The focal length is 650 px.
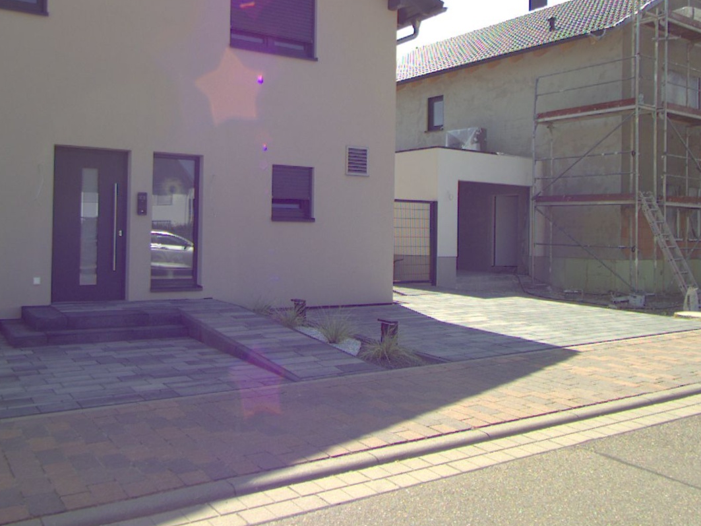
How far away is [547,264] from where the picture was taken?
17677mm

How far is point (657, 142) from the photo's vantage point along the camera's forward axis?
15181mm

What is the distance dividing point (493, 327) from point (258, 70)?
5131 millimetres

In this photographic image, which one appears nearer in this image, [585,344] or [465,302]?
[585,344]

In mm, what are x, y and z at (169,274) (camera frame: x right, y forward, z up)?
(-2741, 9565, -181)

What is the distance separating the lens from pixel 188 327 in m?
7.80

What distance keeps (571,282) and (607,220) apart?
95.2 inches

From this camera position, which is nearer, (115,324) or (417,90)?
(115,324)

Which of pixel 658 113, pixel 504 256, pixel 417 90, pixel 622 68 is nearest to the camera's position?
pixel 658 113

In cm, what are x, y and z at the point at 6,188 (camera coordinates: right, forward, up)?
(-451, 800, 93)

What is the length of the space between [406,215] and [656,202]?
215 inches

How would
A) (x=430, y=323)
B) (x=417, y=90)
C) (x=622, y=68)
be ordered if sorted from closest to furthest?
1. (x=430, y=323)
2. (x=622, y=68)
3. (x=417, y=90)

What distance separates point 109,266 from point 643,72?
14.1 metres

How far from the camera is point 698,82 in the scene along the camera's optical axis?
18.6 metres

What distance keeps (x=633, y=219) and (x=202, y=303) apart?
12.2 m

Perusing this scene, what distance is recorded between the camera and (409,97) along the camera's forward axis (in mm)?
21403

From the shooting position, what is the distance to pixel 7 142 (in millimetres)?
7967

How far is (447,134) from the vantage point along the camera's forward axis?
18936 mm

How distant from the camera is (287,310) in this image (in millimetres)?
8788

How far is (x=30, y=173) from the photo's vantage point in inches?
321

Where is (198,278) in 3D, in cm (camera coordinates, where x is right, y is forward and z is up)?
(-230, 962, -22)

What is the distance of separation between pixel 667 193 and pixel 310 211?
9.30 metres
